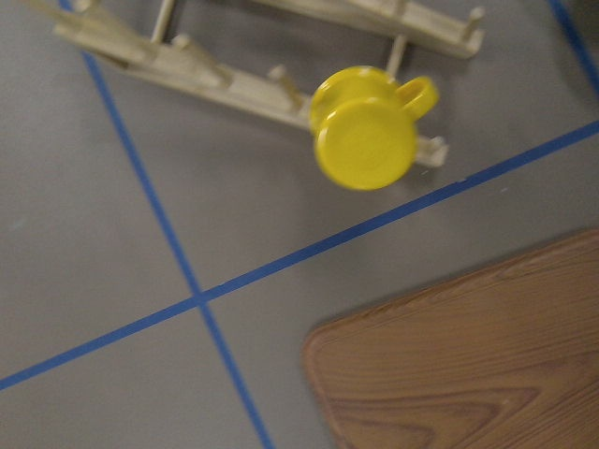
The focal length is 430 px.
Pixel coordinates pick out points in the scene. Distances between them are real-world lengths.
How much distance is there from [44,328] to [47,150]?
176mm

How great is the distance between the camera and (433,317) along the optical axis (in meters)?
0.367

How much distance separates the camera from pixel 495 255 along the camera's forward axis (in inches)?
14.64

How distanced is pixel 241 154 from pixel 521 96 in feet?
0.812

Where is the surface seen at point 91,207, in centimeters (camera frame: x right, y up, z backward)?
(-20.1, 1.9, -41.9)

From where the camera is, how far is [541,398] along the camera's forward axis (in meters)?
0.356

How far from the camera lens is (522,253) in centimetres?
36.8

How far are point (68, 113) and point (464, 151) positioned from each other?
0.371m

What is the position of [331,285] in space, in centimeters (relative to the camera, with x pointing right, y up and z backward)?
(2.9, -5.4, -39.2)

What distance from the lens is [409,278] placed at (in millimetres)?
382

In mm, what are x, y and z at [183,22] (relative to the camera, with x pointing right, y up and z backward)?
(-107, 189, -402)

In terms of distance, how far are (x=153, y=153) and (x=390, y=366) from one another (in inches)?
11.36

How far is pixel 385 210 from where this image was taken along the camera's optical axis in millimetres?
384

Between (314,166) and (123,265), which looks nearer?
(314,166)

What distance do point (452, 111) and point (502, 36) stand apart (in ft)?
0.243

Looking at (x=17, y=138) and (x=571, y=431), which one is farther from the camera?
(x=17, y=138)

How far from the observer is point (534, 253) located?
361 millimetres

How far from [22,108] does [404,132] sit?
37.4 cm

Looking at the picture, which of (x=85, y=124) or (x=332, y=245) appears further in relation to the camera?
(x=85, y=124)

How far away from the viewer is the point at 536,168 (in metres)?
0.366

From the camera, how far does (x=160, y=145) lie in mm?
409
